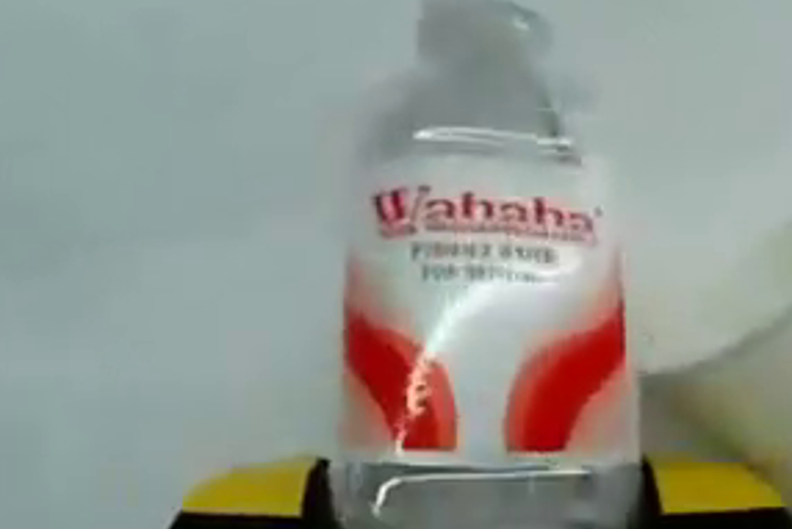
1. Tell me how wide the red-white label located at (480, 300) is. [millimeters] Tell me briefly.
The true width of the red-white label located at (480, 300) is 47 mm.
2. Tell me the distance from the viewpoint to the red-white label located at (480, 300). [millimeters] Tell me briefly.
The red-white label located at (480, 300) is at a depth of 91 mm.
